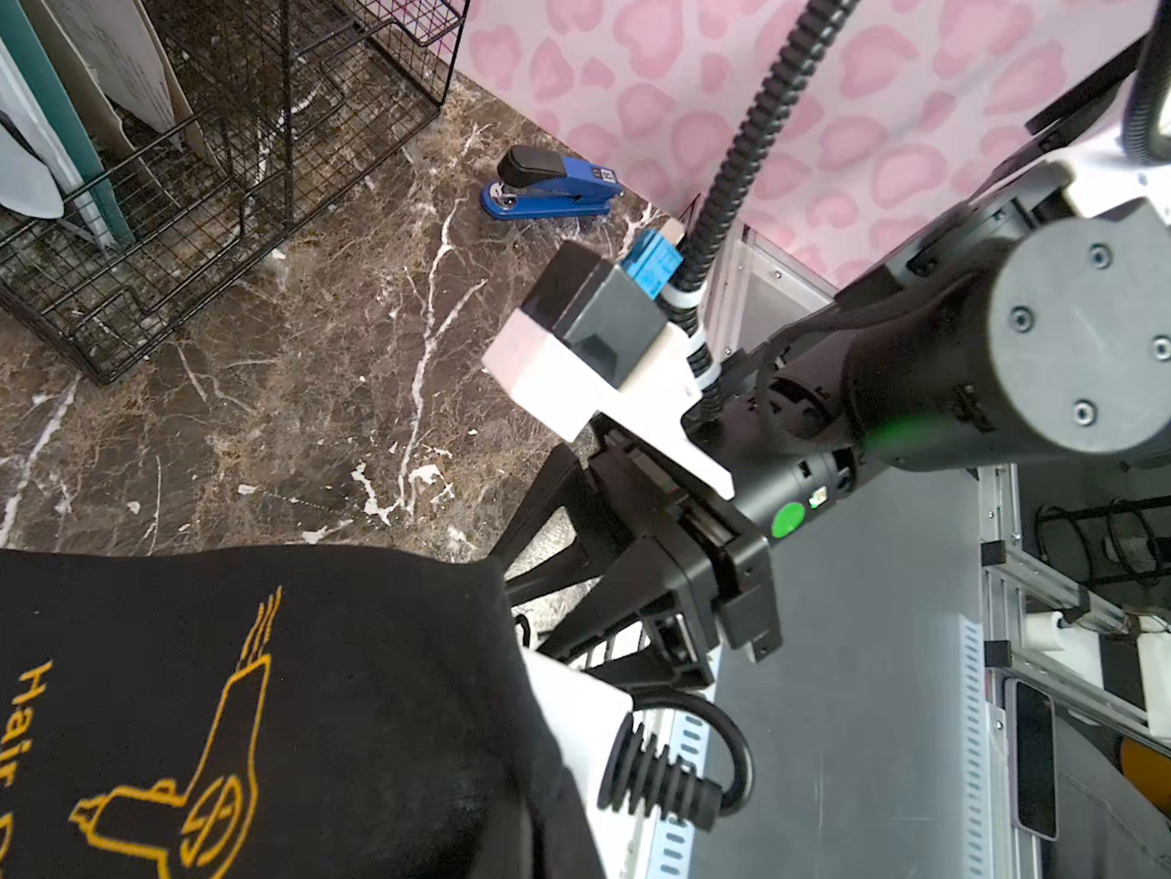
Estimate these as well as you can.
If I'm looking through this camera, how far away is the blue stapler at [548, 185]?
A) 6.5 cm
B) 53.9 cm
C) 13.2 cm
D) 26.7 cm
B)
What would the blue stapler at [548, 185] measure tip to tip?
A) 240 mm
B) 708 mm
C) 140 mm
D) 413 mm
C)
